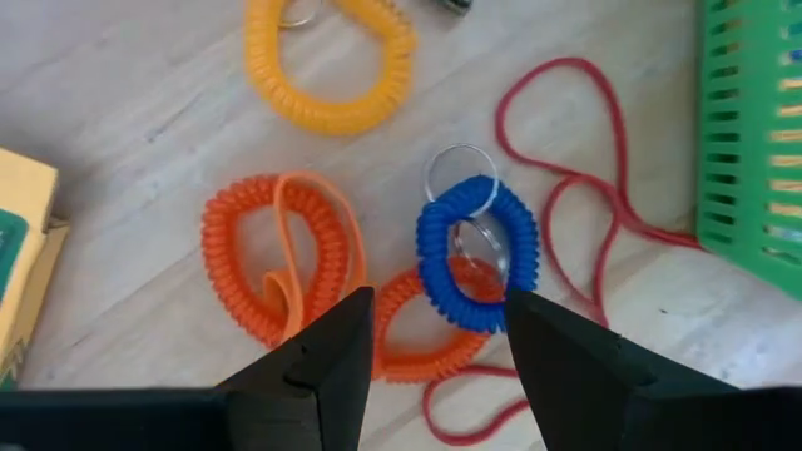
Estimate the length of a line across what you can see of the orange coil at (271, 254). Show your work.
Real span ≈ 4.9 cm
Edges: (215, 288), (350, 207)
Apparent span = √((350 − 215)² + (288 − 207)²) = 157 px
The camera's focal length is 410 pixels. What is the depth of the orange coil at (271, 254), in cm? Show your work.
Depth = focal length × real span ÷ apparent span = 410 × 4.9 ÷ 157 = 12.8 cm
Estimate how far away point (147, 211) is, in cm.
12.5
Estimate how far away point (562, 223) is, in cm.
14.9
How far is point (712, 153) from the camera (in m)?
0.141
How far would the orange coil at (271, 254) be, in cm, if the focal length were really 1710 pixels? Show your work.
Depth = focal length × real span ÷ apparent span = 1710 × 4.9 ÷ 157 = 53.4 cm
